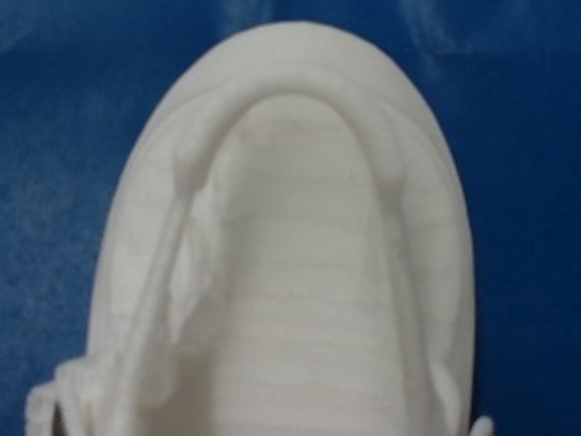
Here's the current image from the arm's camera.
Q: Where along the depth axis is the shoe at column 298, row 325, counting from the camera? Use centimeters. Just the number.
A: 10.4
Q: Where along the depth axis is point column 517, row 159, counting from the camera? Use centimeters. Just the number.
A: 10.9
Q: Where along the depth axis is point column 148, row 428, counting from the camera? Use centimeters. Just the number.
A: 10.6
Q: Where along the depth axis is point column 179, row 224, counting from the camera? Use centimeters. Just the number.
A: 10.4
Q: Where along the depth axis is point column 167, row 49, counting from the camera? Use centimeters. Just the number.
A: 11.0
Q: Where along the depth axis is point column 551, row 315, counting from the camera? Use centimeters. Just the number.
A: 11.1
